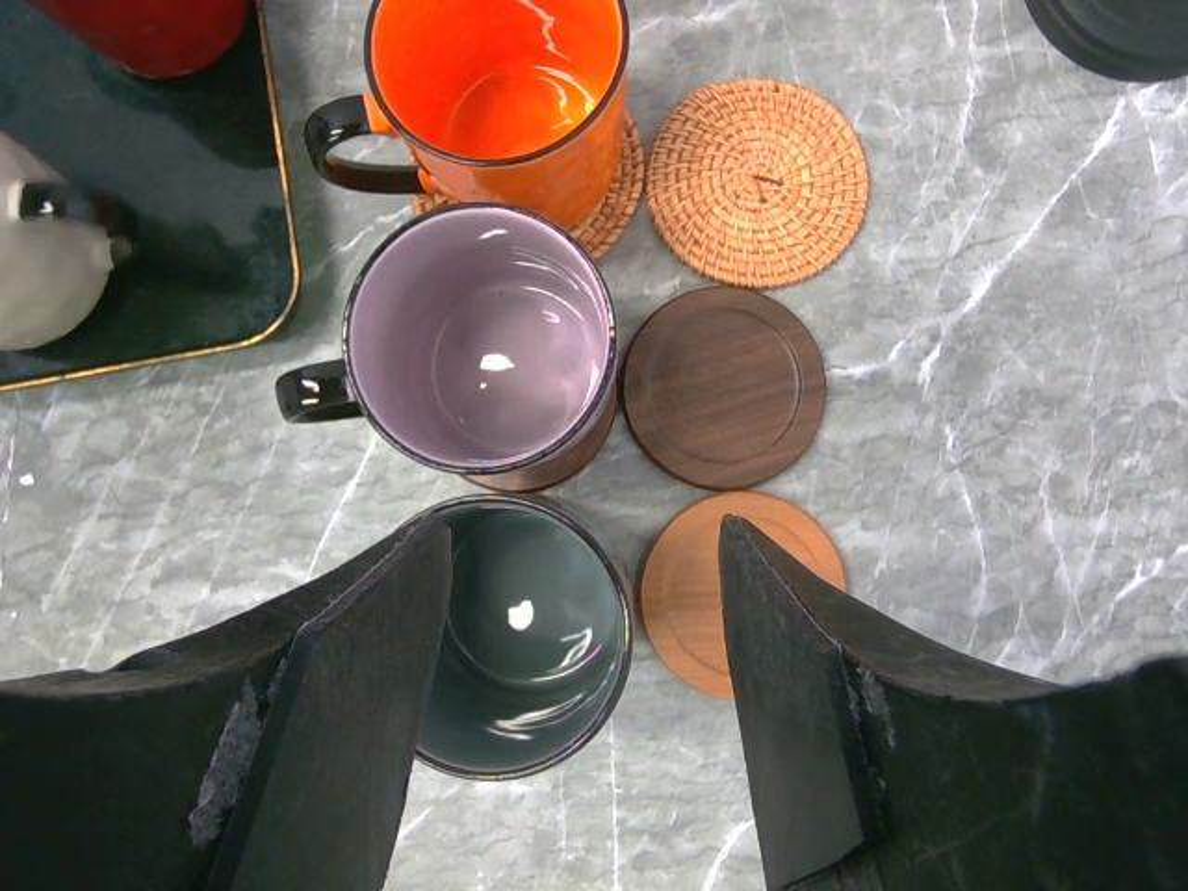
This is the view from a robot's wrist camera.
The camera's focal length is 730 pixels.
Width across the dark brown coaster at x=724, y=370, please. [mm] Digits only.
88
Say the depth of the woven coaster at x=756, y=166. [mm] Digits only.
327
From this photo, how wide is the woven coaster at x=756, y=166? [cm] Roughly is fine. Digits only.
10
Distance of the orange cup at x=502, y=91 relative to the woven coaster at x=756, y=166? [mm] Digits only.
117
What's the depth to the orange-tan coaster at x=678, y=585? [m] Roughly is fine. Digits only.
0.32
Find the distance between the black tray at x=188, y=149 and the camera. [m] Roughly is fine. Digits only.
0.34
